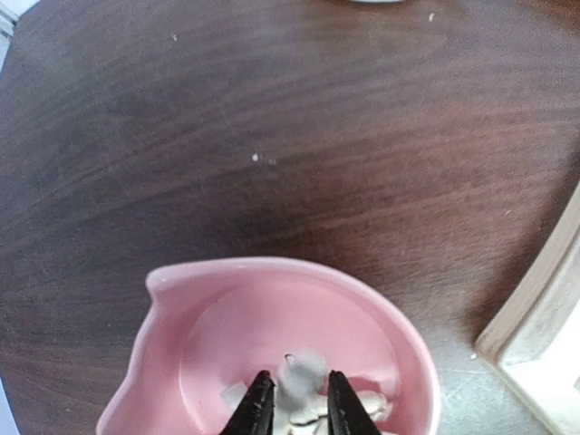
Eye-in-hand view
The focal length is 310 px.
Input: The pink bowl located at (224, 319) — left of the gripper or not?
Output: Yes.
Input: Along the direction of approach, how far does the pink bowl lie ahead of the tips?
Output: Approx. 0.041 m.
